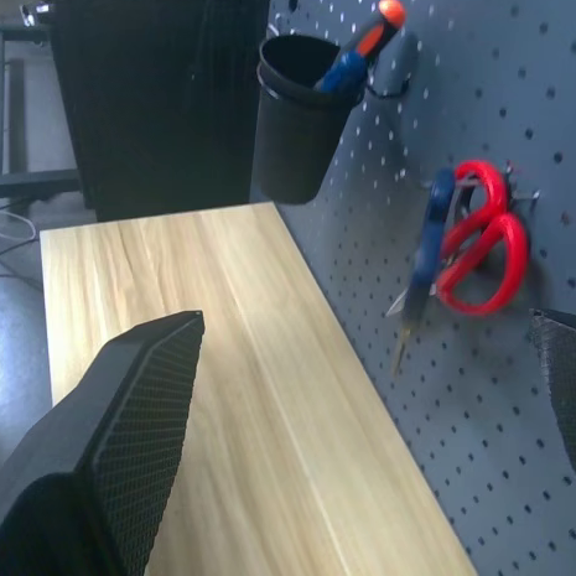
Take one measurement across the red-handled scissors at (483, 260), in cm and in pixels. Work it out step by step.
Real size: about 7.9 cm
Edges: (474, 313), (499, 171)
Apparent size = sqrt((499 - 474)^2 + (313 - 171)^2) = 144 px
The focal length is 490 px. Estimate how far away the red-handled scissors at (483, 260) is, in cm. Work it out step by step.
Depth = focal length * real size / apparent size = 490 * 7.9 / 144 = 26.9 cm
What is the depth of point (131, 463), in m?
0.068
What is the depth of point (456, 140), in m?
0.324
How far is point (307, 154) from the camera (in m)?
0.376
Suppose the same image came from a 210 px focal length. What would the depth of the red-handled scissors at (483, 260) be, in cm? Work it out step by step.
Depth = focal length * real size / apparent size = 210 * 7.9 / 144 = 11.5 cm
